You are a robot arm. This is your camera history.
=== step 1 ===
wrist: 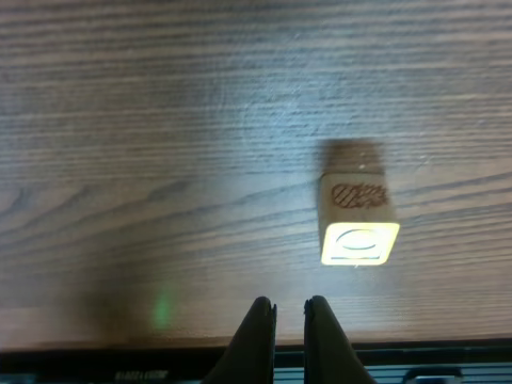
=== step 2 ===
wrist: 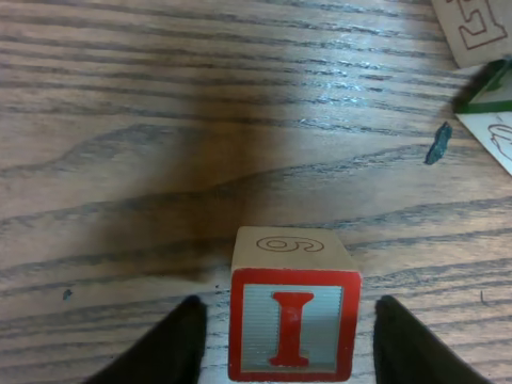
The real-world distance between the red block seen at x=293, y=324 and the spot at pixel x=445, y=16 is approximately 8.9 cm.
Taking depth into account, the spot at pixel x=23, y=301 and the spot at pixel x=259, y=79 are 9.9 cm apart.
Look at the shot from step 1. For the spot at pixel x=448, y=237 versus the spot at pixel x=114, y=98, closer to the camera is the spot at pixel x=114, y=98.
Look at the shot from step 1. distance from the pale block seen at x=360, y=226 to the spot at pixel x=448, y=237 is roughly 8.4 cm
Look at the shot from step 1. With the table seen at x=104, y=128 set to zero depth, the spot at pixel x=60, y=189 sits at 2.9 cm.
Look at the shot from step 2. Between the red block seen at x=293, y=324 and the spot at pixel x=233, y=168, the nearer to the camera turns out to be the red block seen at x=293, y=324.
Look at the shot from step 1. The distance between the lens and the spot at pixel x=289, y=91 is 13.0 cm.
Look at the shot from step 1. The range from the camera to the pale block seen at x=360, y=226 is 13.8 cm.
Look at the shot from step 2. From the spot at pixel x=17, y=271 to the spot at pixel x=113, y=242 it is 3.1 cm.
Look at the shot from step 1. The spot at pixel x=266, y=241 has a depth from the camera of 19.9 cm.
